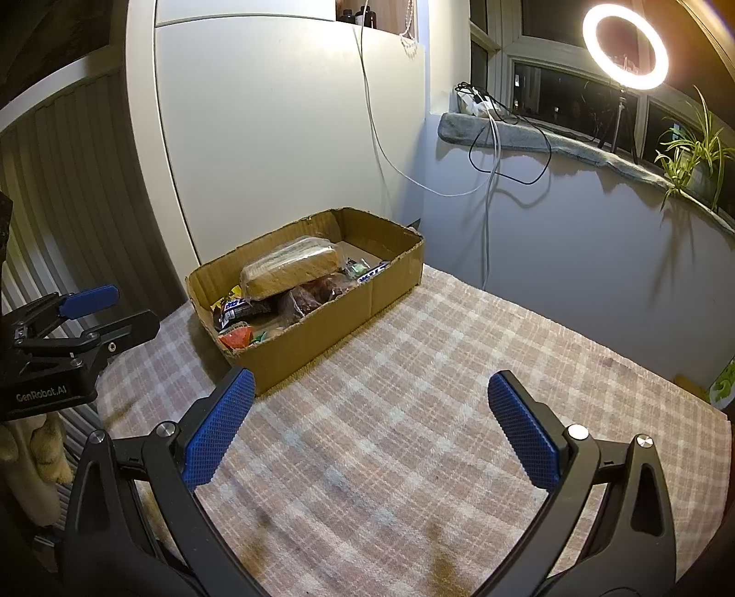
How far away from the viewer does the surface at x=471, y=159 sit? 63.6 cm.
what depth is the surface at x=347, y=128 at 47.5 cm.
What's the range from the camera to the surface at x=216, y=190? 33.9 cm.
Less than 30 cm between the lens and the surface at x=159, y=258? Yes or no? No.
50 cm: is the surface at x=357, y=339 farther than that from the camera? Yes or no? No.
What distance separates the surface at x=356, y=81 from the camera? 43.5 cm.
